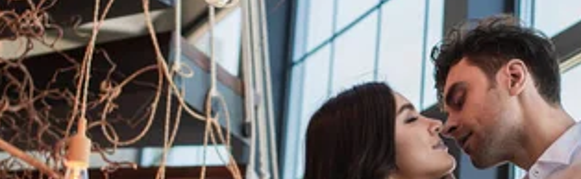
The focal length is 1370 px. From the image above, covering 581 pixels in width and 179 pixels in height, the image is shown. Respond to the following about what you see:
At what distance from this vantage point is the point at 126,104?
13.7 ft

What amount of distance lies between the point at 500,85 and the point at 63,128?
95.8 inches

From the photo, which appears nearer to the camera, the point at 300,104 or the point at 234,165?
the point at 234,165

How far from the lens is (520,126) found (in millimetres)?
2212

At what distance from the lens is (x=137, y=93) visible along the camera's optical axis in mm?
4130

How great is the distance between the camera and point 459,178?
11.8 ft

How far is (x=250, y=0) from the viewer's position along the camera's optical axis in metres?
4.35

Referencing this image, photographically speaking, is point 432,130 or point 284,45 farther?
point 284,45

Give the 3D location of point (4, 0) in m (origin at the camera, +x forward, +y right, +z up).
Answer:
(4.16, -0.86, 0.27)

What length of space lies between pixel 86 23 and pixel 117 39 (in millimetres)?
109

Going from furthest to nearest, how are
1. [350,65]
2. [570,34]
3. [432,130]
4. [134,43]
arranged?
[350,65]
[134,43]
[570,34]
[432,130]

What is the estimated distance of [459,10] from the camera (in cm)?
371

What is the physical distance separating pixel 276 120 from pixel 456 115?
360cm

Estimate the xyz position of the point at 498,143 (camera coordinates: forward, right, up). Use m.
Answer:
(2.19, 0.33, -0.09)

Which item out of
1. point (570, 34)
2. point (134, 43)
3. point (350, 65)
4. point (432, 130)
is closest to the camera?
point (432, 130)

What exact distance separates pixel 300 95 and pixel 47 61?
4.86 ft

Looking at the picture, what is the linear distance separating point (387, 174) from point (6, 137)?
8.54ft

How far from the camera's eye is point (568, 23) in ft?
11.3

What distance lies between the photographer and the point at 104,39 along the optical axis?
4.27m

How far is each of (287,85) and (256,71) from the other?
131cm

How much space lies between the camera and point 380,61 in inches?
186

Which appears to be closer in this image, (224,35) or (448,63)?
(448,63)

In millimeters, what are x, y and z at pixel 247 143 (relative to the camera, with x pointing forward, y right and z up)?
(4420, -141, -174)
